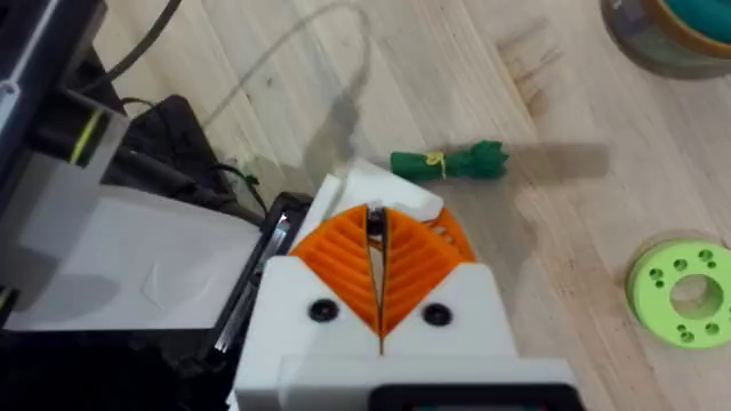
Prompt: Tell me how far into the scene point (475, 335) sits, measured from the camera.
Response: approximately 0.111 m

Prompt: Which one's nearer, point (497, 191) or point (222, 304)?
Response: point (222, 304)

Prompt: Would you say point (524, 340) is behind point (326, 281), depth-wise, from the camera's view?
Response: yes

Prompt: distance camera point (362, 155)
Response: approximately 0.396 m

Prompt: What is the distance between the camera and point (56, 260)?
Response: approximately 0.151 m

Prompt: Point (524, 340) is how far from point (326, 281)?
Response: approximately 0.315 m

